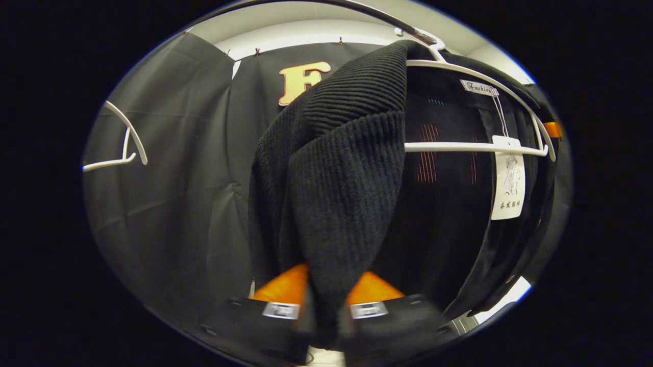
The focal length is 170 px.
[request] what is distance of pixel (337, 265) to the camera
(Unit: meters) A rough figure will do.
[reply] The camera is 0.09 metres from pixel (337, 265).
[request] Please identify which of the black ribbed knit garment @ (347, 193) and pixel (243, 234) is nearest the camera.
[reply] The black ribbed knit garment @ (347, 193) is in front.
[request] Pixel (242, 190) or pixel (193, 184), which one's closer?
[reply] Looks like pixel (193, 184).
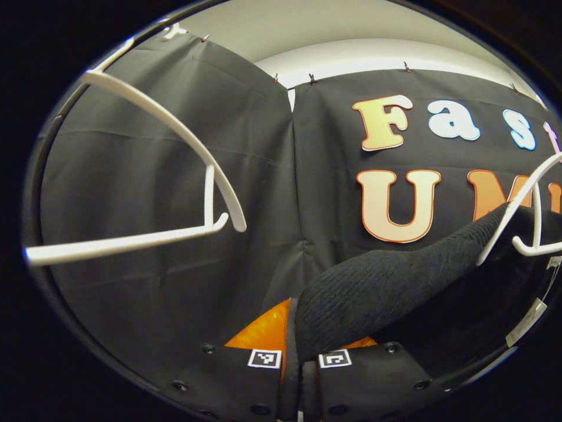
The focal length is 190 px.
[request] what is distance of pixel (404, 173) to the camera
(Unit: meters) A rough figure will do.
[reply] The camera is 0.56 metres from pixel (404, 173).
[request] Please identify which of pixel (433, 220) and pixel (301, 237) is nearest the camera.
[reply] Pixel (433, 220) is in front.
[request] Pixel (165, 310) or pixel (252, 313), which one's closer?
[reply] Looks like pixel (165, 310).
